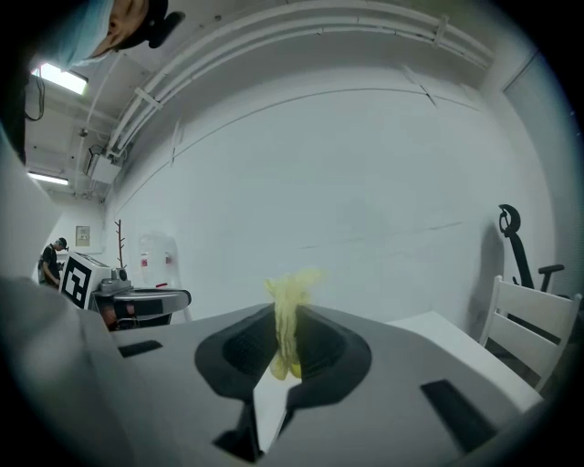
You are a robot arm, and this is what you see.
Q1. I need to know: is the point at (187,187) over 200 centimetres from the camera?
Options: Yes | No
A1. No

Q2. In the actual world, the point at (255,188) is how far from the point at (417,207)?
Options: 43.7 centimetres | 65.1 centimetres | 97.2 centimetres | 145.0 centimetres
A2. 97.2 centimetres

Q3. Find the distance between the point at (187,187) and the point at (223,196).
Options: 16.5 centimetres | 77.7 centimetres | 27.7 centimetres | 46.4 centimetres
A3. 46.4 centimetres

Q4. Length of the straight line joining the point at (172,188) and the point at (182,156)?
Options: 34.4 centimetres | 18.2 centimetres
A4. 34.4 centimetres

